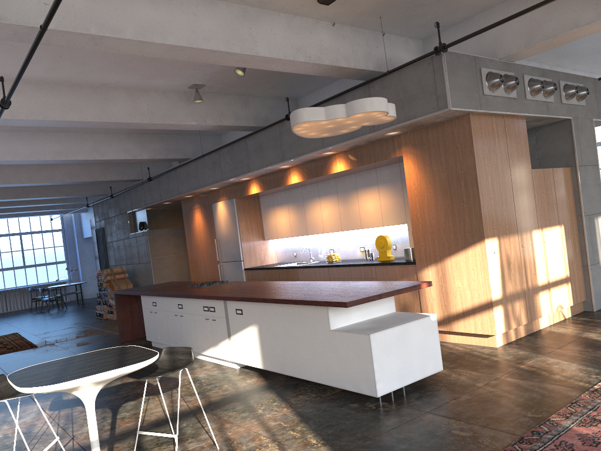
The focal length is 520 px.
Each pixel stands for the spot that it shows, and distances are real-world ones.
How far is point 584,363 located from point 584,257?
269 centimetres

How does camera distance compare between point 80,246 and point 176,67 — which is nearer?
point 176,67

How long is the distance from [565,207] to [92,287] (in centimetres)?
1956

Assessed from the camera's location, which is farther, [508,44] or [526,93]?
[526,93]

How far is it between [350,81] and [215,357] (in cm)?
462

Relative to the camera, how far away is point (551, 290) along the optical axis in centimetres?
676

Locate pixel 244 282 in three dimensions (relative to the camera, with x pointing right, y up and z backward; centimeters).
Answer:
(-118, -69, -787)

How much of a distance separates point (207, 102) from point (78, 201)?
10452 millimetres

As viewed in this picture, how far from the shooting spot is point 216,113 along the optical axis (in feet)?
27.1

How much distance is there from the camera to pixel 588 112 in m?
7.54

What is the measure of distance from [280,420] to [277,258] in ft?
20.7

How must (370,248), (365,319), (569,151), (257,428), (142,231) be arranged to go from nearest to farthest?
(257,428) < (365,319) < (569,151) < (370,248) < (142,231)

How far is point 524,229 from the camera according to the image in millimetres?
6461

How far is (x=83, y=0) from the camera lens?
14.1ft

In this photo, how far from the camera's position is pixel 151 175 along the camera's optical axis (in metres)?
13.5

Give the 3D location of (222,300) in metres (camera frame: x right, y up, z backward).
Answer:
(-1.26, -0.81, -6.55)

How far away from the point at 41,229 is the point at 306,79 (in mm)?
17180

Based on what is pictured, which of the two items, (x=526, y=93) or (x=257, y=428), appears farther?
(x=526, y=93)

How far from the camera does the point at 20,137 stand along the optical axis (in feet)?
29.8

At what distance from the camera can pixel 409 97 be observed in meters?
5.94

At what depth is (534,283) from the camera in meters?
6.51

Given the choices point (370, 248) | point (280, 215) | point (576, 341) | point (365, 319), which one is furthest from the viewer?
point (280, 215)

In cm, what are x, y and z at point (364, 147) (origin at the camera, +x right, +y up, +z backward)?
(59, 126, -729)
